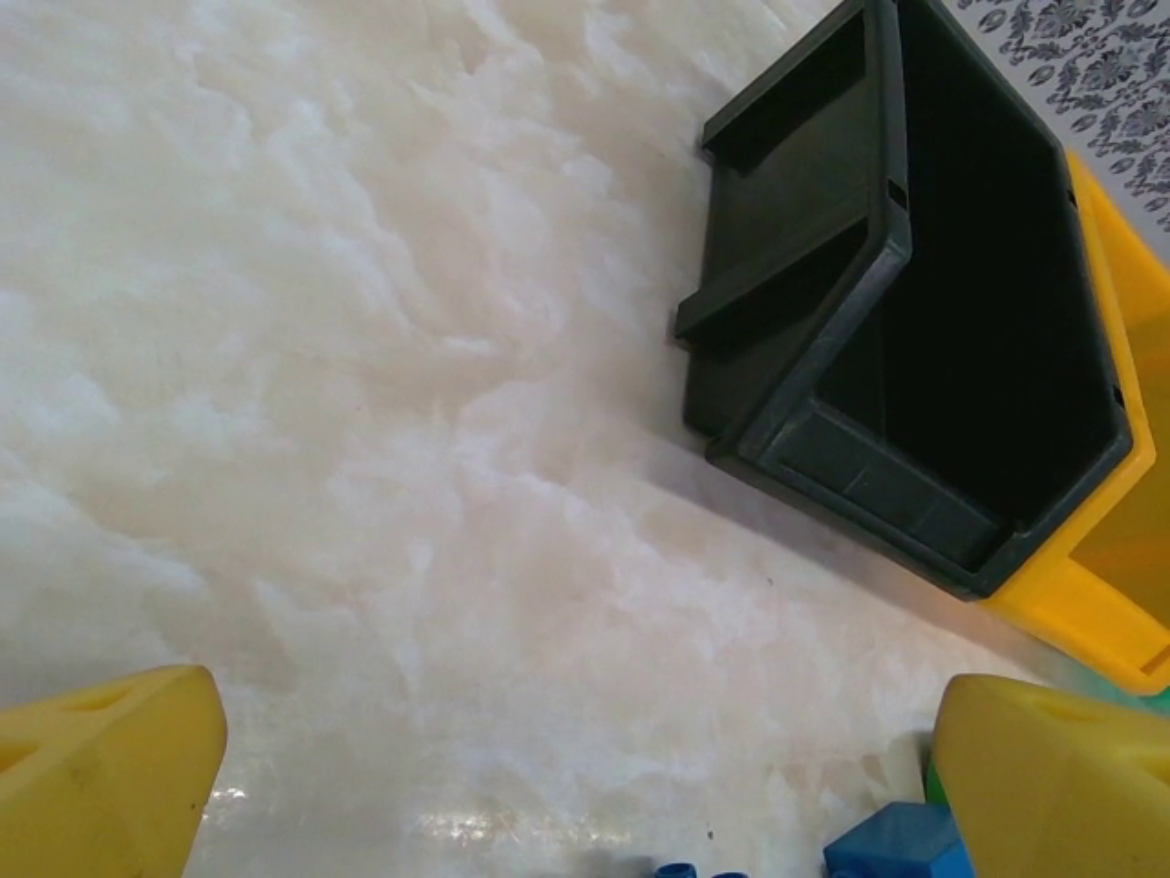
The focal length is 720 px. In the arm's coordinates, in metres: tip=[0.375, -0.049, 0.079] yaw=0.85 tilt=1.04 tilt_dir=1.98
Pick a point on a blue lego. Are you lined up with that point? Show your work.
Blue lego: at (896, 847)
Where the gripper would land, going straight down: (382, 730)
Offset right in the picture ≈ 0.137 m
Offset up in the picture ≈ -0.024 m
Picture right, in the arm's axes = (cos(yaw), sin(yaw)) = (cos(0.85), sin(0.85)) = (0.660, 0.751)
Picture up, in the arm's axes = (-sin(yaw), cos(yaw)) = (-0.751, 0.660)
Move = offset right * picture right + offset up * picture up = 0.137 * (0.660, 0.751) + (-0.024) * (-0.751, 0.660) = (0.108, 0.087) m
New position = tip + move = (0.375, -0.049) + (0.108, 0.087) = (0.483, 0.038) m
Length of the move = sqrt(0.108^2 + 0.087^2) = 0.139 m
Lined up (within 0.02 m)? 0.139 >= 0.02, so no
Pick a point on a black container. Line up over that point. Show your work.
Black container: at (787, 275)
Where the gripper would land, going straight down: (382, 730)
Offset right in the picture ≈ 0.074 m
Offset up in the picture ≈ 0.111 m
Picture right, in the arm's axes = (cos(yaw), sin(yaw)) = (cos(0.85), sin(0.85)) = (0.660, 0.751)
Picture up, in the arm's axes = (-sin(yaw), cos(yaw)) = (-0.751, 0.660)
Move = offset right * picture right + offset up * picture up = 0.074 * (0.660, 0.751) + 0.111 * (-0.751, 0.660) = (-0.035, 0.129) m
New position = tip + move = (0.375, -0.049) + (-0.035, 0.129) = (0.340, 0.080) m
Length of the move = sqrt((-0.035)^2 + 0.129^2) = 0.134 m
Lined up before moving (within 0.02 m)? 0.134 >= 0.02, so no
